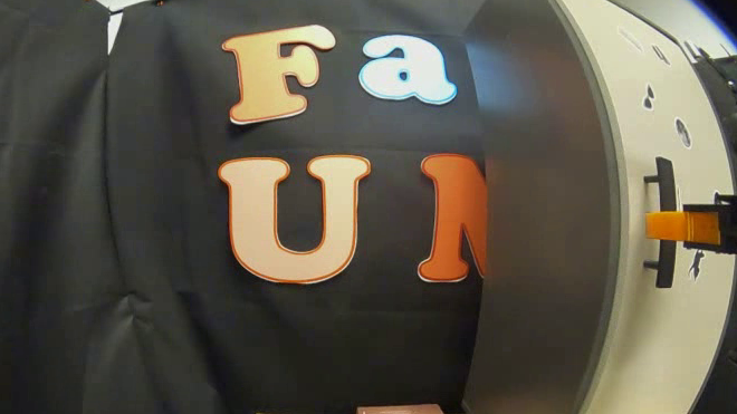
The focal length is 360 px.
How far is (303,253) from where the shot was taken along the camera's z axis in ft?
2.545

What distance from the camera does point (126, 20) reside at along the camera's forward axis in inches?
28.40

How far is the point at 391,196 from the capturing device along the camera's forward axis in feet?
2.634

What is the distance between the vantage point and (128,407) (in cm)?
58.9

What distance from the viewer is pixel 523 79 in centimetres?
48.1

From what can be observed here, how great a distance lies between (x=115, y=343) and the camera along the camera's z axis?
2.059 ft

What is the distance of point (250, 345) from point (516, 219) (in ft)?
2.192

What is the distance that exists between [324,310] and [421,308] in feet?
0.750

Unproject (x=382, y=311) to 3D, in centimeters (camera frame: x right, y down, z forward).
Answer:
(3.9, 27.0, 79.1)

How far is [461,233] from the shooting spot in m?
0.799

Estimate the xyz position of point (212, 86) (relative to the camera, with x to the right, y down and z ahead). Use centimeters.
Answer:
(-35.4, -35.5, 77.8)

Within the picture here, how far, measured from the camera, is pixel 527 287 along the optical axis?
493 mm

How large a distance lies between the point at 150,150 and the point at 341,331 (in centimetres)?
68.3

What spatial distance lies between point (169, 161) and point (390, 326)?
2.289 ft

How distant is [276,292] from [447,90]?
27.26 inches

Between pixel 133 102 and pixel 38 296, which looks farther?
pixel 133 102

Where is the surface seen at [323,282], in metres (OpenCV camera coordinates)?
(-0.099, 0.193, 0.779)

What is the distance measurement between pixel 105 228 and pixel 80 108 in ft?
1.192

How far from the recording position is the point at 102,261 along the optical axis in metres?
0.673
